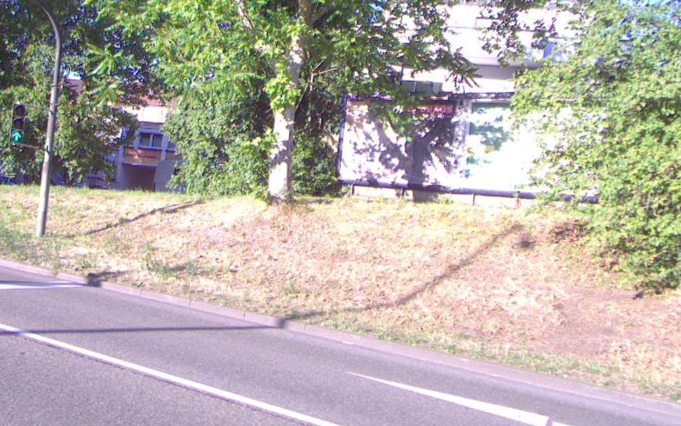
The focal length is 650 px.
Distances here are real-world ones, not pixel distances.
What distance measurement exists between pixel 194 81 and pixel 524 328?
615 inches

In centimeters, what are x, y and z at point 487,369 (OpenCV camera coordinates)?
(175, 183, 833)

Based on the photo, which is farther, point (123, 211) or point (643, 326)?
point (123, 211)

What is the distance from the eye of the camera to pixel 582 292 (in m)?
12.0

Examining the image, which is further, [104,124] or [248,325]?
[104,124]

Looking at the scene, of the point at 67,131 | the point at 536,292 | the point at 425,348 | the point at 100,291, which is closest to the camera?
the point at 425,348

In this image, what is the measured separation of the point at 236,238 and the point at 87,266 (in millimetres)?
3709

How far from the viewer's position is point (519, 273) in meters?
12.7

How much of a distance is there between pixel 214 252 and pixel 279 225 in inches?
66.8

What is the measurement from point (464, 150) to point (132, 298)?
12.7m

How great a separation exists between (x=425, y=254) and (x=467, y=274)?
1123mm

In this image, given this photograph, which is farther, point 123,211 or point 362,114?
point 362,114

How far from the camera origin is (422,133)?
2077cm

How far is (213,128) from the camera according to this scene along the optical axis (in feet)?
72.5

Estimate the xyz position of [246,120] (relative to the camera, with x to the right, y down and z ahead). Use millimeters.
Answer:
(-3042, -2899, 20951)

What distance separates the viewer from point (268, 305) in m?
10.00

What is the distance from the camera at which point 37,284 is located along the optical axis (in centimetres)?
998

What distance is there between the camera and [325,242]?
14370mm

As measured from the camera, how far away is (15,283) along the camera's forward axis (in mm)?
9864

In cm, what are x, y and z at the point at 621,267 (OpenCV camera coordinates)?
(419, 80, 1072)

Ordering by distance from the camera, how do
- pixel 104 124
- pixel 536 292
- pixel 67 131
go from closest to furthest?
pixel 536 292 → pixel 67 131 → pixel 104 124

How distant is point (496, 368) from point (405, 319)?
7.70ft

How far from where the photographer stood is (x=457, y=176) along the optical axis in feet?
66.5
